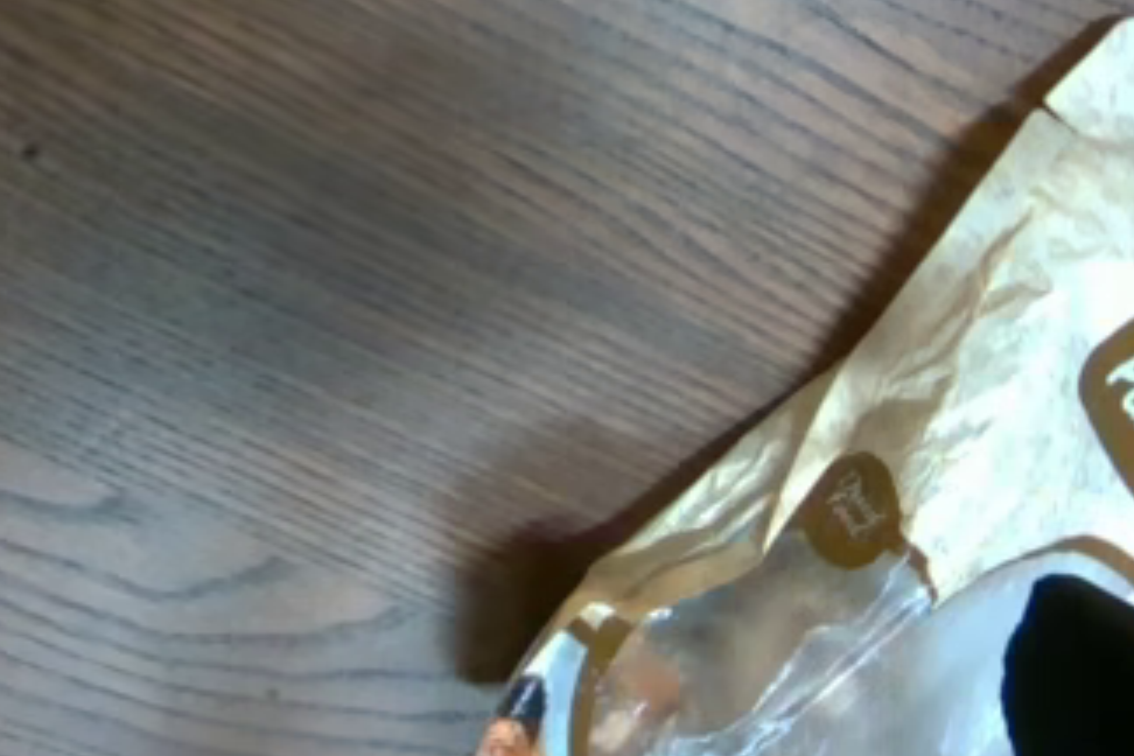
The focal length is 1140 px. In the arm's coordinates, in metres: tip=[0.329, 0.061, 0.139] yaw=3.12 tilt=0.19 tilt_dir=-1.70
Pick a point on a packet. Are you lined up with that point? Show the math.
Packet: at (1128, 407)
Going straight down, the gripper lands at: (438, 200)
Offset right in the image ≈ 0.139 m
Offset up in the image ≈ -0.037 m
Image right, in the arm's axes = (cos(yaw), sin(yaw)) = (cos(3.12), sin(3.12)) = (-1.000, 0.022)
Image up, in the arm's axes = (-sin(yaw), cos(yaw)) = (-0.022, -1.000)
Move = offset right · image right + offset up · image up = 0.139 · (-1.000, 0.022) + (-0.037) · (-0.022, -1.000) = (-0.138, 0.040) m
Target = tip + move = (0.329, 0.061) + (-0.138, 0.040) = (0.191, 0.101) m
Distance to move = √((-0.138)² + 0.040²) = 0.144 m
Lined up (within 0.02 m)? 0.144 ≥ 0.02, so no
